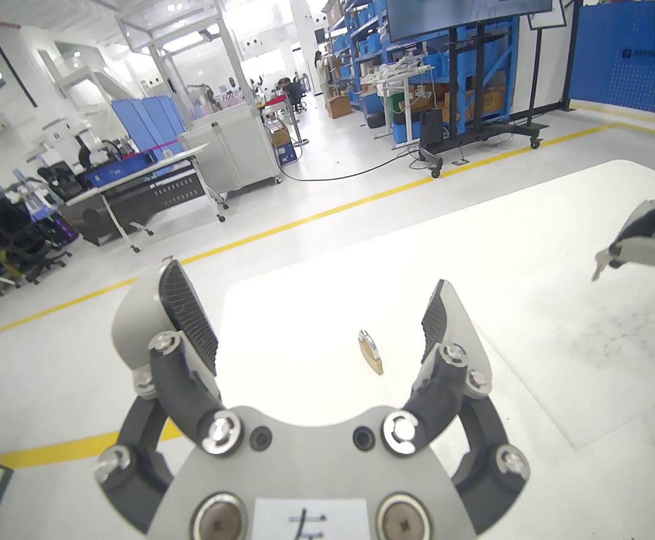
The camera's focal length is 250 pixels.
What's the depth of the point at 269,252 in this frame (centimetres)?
203.2 cm from the camera.
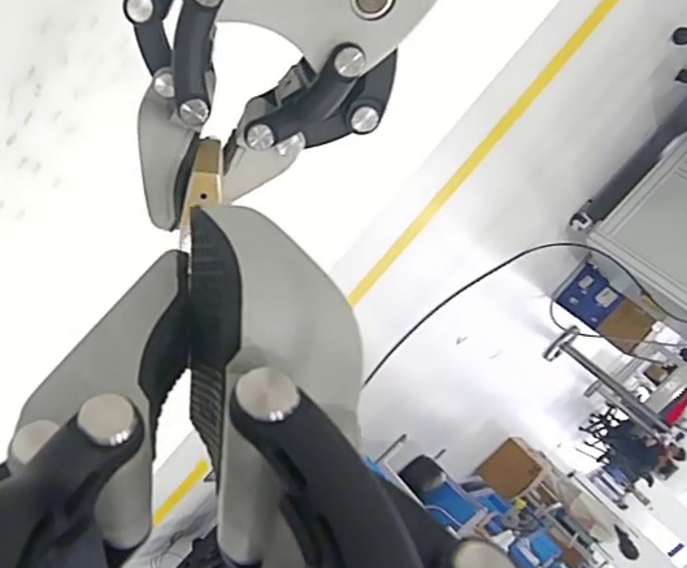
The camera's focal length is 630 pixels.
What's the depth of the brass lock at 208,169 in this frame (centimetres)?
17.4 cm from the camera.
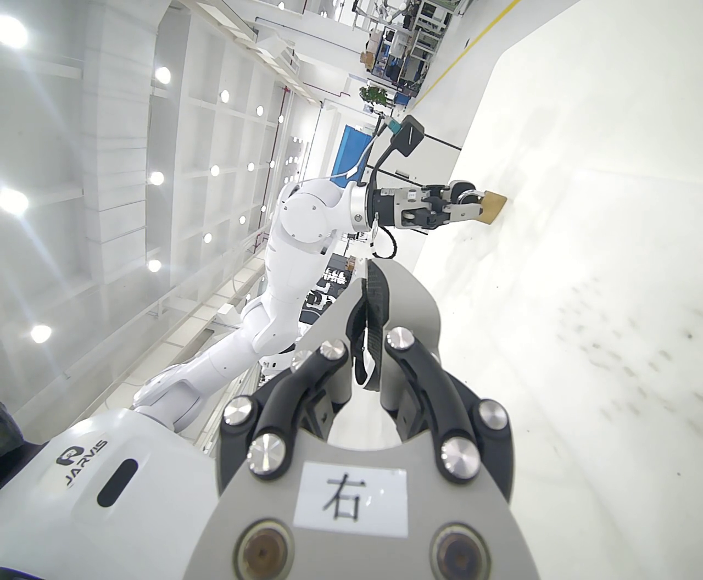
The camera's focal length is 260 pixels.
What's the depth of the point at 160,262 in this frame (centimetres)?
407.6 cm from the camera.
